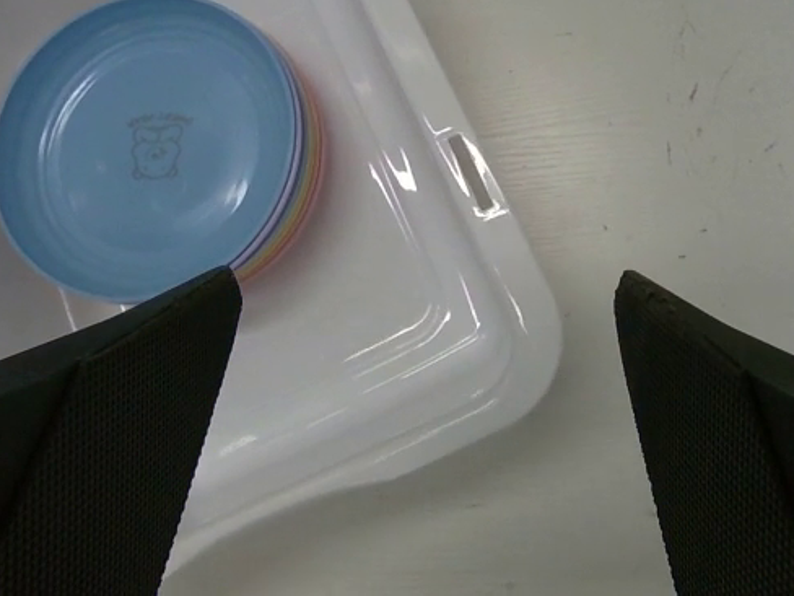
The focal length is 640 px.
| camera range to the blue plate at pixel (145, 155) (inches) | 16.4 |
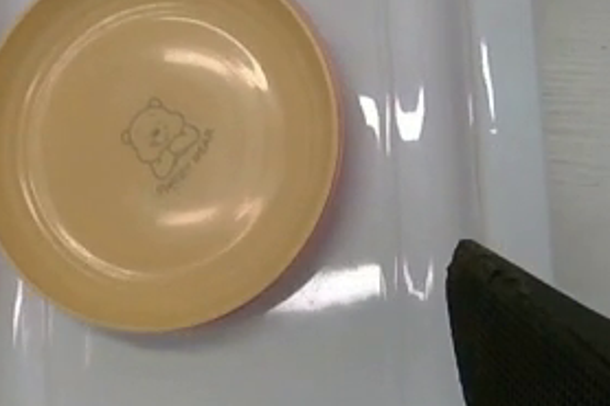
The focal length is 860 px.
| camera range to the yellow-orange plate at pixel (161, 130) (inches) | 18.1 |
